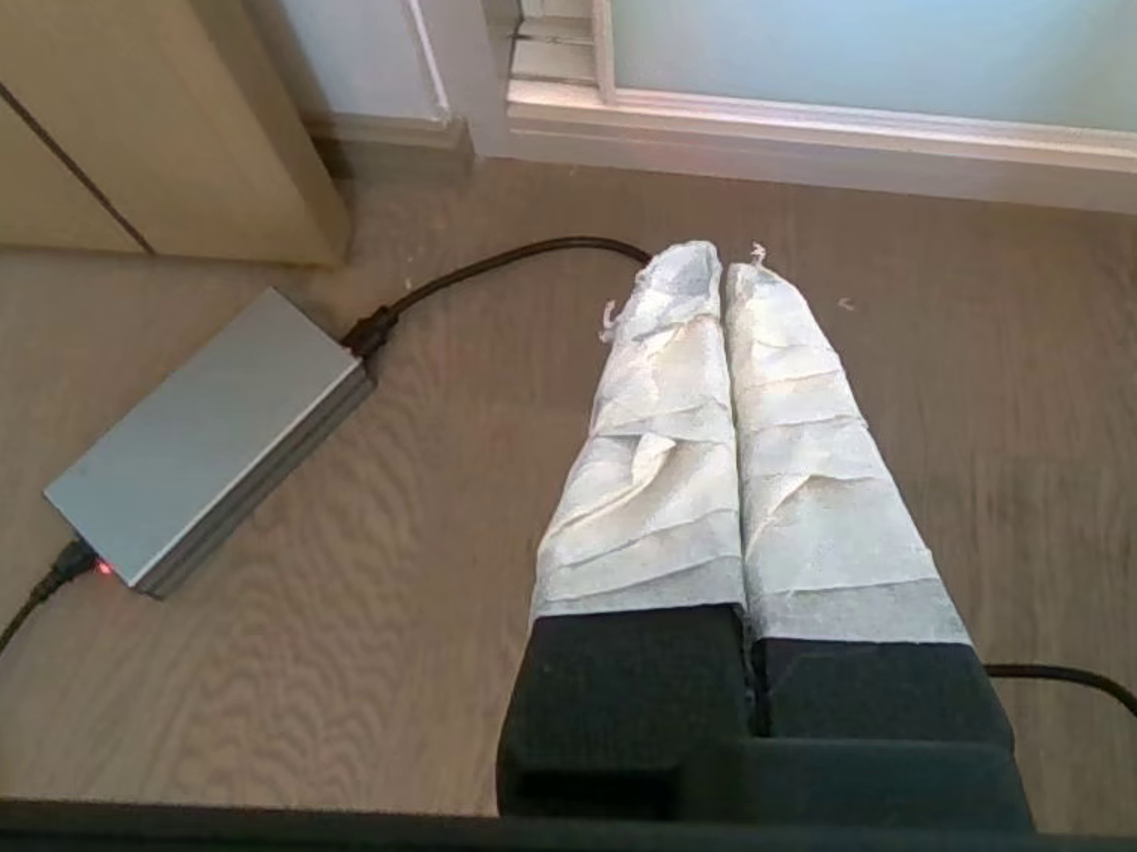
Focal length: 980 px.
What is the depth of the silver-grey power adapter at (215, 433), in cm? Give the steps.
Actual size: about 21.7 cm
Edge pixels: (98, 551), (320, 328)
Apparent size = sqrt((320 - 98)^2 + (551 - 328)^2) = 315 px
Depth = focal length * actual size / apparent size = 980 * 21.7 / 315 = 67.5 cm
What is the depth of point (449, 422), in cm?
76.7
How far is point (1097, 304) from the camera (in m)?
0.804
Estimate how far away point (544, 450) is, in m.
0.754
